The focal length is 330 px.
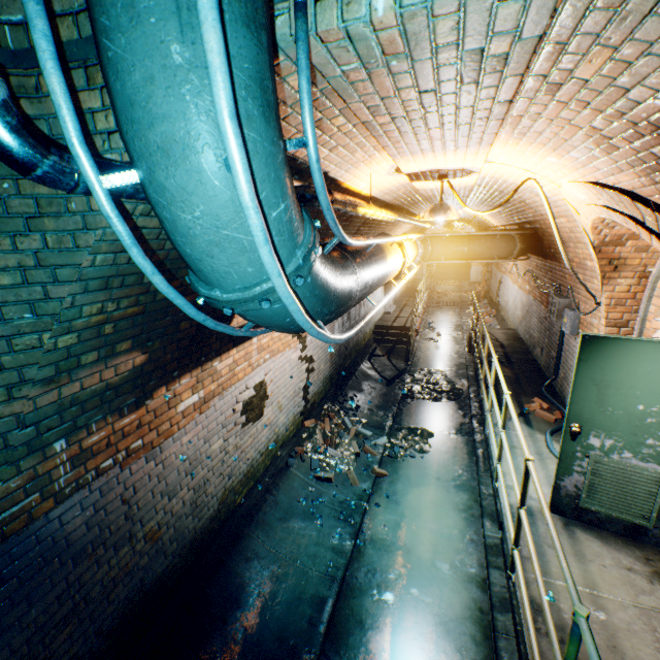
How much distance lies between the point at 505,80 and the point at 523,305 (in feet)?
31.9

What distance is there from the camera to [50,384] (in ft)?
6.79

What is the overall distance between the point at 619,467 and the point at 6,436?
5002 mm

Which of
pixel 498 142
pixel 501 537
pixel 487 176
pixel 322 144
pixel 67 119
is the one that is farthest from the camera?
pixel 487 176

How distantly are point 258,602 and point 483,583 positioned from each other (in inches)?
105

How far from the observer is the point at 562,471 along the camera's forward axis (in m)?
3.57

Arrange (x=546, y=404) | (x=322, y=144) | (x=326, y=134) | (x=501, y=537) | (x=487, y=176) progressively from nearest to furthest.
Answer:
(x=326, y=134)
(x=322, y=144)
(x=501, y=537)
(x=487, y=176)
(x=546, y=404)

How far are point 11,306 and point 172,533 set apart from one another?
8.63 ft

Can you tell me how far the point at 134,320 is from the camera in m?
2.50

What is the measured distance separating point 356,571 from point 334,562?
0.30 metres

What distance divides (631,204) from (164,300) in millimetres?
3781

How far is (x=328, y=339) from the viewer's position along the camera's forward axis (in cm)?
146

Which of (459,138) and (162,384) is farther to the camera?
(162,384)

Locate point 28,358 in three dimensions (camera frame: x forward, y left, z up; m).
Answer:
(1.92, 1.76, -0.17)

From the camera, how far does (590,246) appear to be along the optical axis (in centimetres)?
391

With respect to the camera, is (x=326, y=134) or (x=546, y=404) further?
(x=546, y=404)

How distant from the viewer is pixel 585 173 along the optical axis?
9.39ft

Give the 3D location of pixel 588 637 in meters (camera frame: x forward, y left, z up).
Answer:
(1.56, -1.22, -1.46)

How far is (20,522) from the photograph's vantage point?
2.06 meters

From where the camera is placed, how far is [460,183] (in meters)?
4.55

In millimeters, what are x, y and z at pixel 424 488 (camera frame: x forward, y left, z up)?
(5504, -1574, -2640)

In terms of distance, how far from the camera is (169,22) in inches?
29.9

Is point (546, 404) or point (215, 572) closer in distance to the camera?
point (215, 572)
